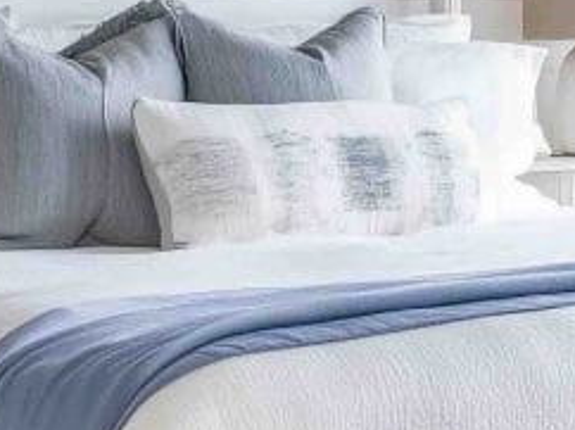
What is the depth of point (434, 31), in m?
4.738
